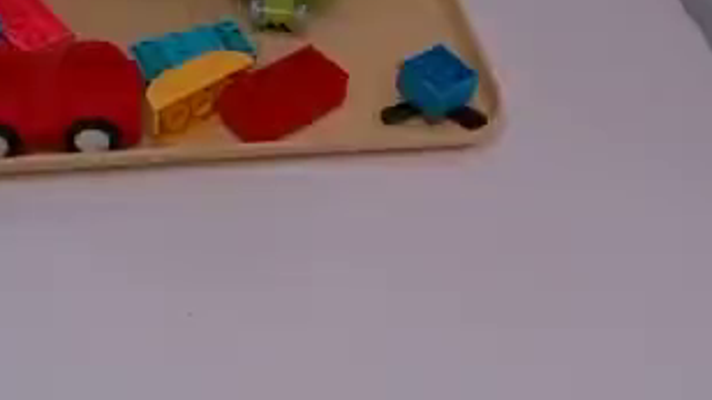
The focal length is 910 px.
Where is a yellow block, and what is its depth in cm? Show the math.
Location: (181, 95)
Edges: (183, 63), (212, 113)
Size in pixels = sqrt((212 - 183)**2 + (113 - 63)**2) = 58 px
Physical size ~ 3.0 cm
Distance from the camera = focal length * physical size / size in pixels = 910 * 3.0 / 58 = 47.1 cm
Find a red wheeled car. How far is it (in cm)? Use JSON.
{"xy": [75, 95], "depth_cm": 44.3}
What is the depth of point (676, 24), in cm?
60.9
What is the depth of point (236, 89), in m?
0.47
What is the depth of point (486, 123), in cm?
50.2
